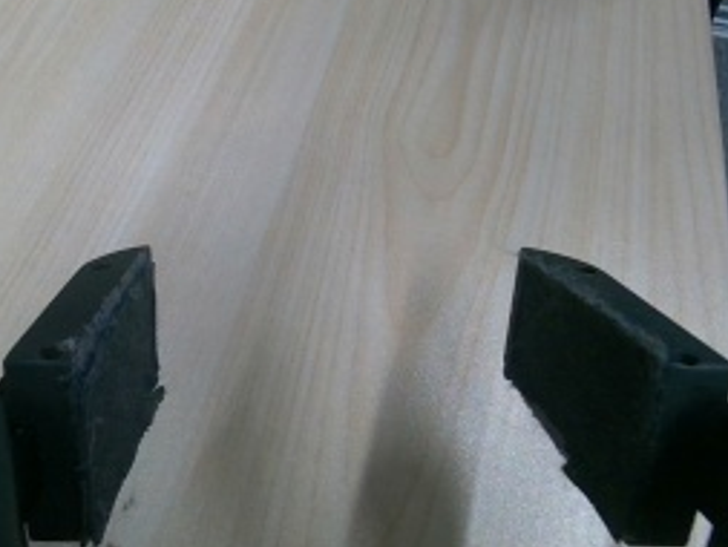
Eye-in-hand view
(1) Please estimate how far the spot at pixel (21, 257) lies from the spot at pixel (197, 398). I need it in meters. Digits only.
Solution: 0.057
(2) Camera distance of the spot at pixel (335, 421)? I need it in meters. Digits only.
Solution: 0.130
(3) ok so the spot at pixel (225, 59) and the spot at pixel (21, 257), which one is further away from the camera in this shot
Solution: spot at pixel (225, 59)
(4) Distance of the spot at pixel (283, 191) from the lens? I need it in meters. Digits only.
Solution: 0.158
